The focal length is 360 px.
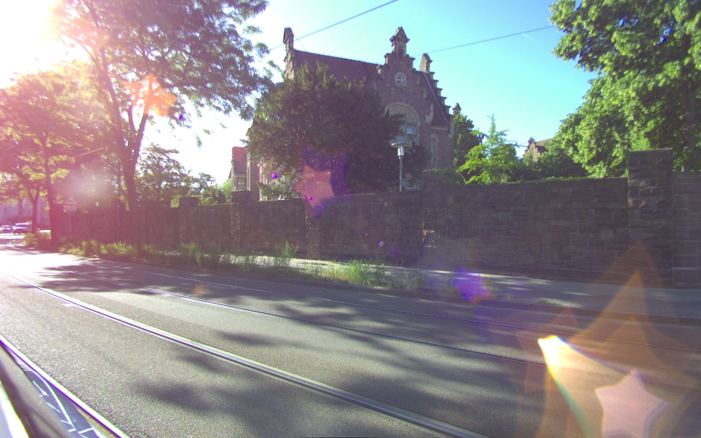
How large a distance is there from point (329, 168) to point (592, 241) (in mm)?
15128

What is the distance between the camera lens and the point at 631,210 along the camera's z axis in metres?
7.78

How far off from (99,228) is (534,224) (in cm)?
2927

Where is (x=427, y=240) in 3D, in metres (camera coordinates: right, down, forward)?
(2.39, 0.64, 10.54)

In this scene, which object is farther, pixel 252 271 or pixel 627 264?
pixel 252 271

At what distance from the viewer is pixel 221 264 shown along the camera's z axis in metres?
11.2

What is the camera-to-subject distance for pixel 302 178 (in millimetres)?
25838

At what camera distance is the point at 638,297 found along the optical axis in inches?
255

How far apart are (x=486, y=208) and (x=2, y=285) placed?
41.6ft

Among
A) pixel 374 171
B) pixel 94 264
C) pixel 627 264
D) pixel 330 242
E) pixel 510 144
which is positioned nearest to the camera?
pixel 627 264

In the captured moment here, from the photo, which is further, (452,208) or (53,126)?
(53,126)

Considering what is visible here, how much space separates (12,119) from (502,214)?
25421 mm

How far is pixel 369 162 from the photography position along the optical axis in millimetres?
18448

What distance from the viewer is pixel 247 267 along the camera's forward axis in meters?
11.5

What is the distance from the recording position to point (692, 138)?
1396cm

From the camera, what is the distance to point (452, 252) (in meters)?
10.2

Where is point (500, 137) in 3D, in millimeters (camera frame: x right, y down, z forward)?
(19541, -9803, 45969)

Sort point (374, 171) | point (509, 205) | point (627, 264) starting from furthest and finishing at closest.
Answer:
1. point (374, 171)
2. point (509, 205)
3. point (627, 264)

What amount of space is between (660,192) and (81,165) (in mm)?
43659

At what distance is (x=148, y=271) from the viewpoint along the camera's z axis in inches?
493

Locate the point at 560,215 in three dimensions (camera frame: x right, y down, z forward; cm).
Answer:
(505, -6, 852)

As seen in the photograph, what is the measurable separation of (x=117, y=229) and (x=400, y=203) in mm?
21512

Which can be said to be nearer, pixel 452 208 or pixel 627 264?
pixel 627 264
